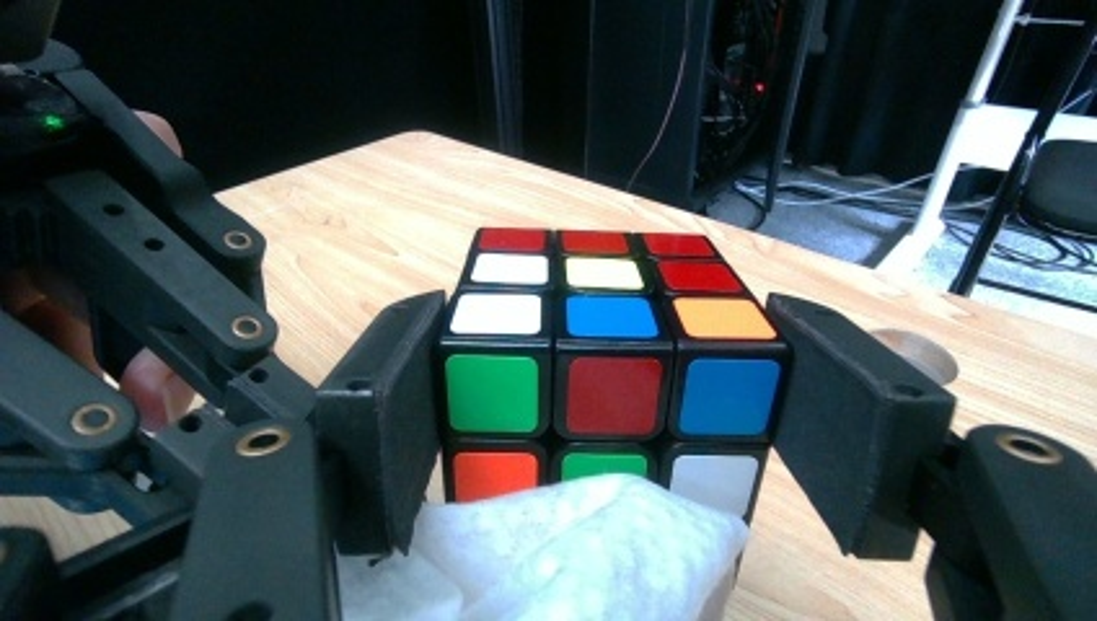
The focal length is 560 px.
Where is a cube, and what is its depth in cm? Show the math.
Location: (609, 350)
Endpoints: (437, 357), (785, 382)
Size in pixels = sqrt((785 - 437)**2 + (382 - 357)**2) = 349 px
Actual size ~ 4.9 cm
Distance = focal length * actual size / size in pixels = 560 * 4.9 / 349 = 7.9 cm
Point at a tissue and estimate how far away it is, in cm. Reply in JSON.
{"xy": [583, 544], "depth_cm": 8.0}
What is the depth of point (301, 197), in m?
0.513
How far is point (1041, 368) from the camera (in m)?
0.297
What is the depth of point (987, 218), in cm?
93.9
